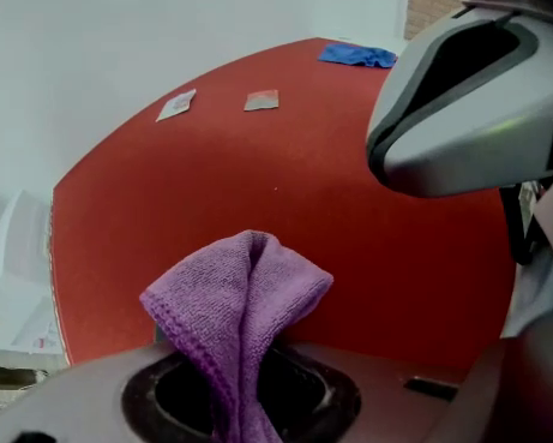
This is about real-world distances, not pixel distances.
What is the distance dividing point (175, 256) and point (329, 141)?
0.804ft

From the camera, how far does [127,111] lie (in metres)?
0.356

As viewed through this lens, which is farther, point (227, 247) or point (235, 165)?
point (235, 165)

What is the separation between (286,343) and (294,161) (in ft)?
0.664

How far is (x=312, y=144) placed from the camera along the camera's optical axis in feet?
0.801

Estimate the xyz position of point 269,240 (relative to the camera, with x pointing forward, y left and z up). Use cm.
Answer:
(12.4, 0.5, -1.3)

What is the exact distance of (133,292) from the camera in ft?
0.475

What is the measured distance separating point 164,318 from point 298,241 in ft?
0.441

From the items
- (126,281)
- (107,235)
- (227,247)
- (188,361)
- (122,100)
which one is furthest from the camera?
(122,100)

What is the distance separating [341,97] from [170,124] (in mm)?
334

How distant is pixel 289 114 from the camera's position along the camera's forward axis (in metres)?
0.288

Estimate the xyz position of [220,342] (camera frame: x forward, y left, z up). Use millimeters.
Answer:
(60, 21, -49)

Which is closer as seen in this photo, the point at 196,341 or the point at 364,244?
the point at 196,341

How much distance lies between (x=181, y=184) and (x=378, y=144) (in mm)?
225

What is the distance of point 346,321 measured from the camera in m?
0.136

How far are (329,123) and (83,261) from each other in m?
0.422

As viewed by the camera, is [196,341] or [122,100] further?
[122,100]

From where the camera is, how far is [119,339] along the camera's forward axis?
11.7 centimetres

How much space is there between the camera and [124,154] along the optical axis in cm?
27.8

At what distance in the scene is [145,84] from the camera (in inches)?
13.97

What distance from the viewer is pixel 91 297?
137mm

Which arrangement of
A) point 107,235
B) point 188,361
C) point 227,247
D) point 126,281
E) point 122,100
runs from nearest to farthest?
point 188,361 < point 227,247 < point 126,281 < point 107,235 < point 122,100

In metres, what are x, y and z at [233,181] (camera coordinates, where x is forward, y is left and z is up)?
(0.215, 0.051, 0.049)
